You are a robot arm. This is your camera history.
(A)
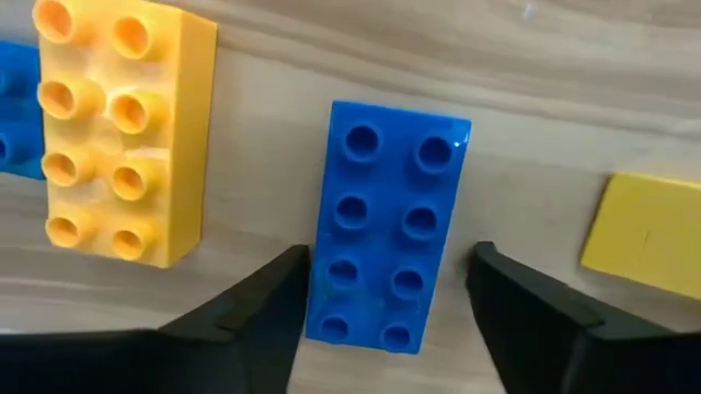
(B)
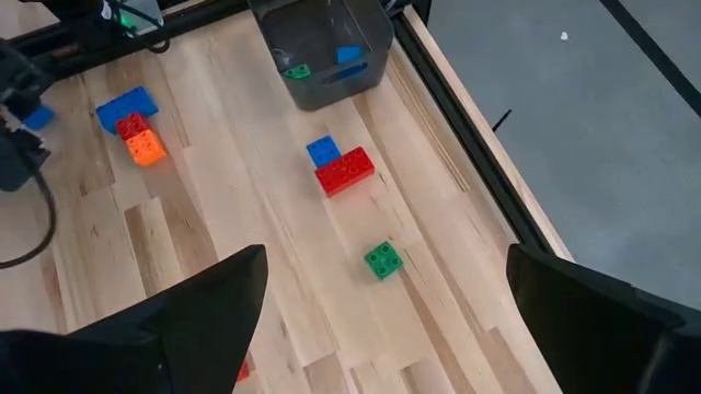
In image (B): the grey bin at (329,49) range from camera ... 483 mm
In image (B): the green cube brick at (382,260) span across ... 33 mm
